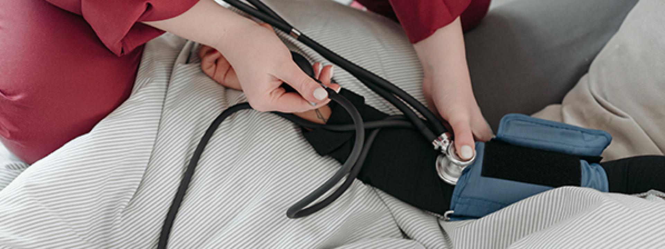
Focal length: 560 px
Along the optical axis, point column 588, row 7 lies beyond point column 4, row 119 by 21.0 centimeters.
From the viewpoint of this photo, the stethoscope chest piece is 63.9 centimeters away.
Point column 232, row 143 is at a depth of 66.7 centimeters.
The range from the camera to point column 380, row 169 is 65.7 centimeters.
